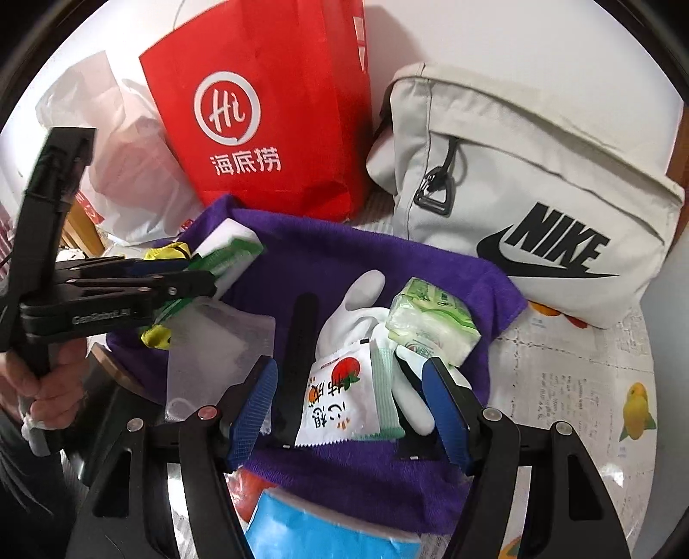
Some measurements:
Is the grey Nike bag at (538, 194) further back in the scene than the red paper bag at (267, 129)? No
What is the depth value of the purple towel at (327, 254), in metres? 0.26 metres
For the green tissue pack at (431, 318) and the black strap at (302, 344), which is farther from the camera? The black strap
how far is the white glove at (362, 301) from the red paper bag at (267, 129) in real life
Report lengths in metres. 0.18 metres
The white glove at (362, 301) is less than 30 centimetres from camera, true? Yes
